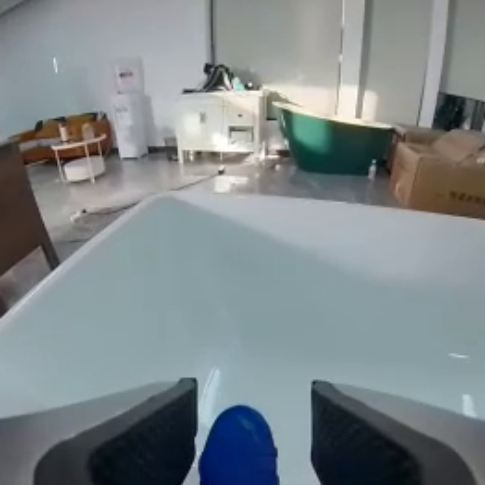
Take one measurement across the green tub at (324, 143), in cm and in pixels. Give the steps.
Physical size ≈ 55.1 cm
Edges: (322, 170), (333, 117)
Size in pixels = √((333 - 322)² + (170 - 117)²) = 54 px
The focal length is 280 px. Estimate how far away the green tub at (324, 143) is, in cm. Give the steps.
Depth = focal length · physical size / size in pixels = 280 · 55.1 / 54 = 285.7 cm
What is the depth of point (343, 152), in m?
2.71
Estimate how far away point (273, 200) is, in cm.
76.5
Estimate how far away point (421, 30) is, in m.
2.38
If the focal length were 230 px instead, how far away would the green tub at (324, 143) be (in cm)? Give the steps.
Depth = focal length · physical size / size in pixels = 230 · 55.1 / 54 = 234.7 cm
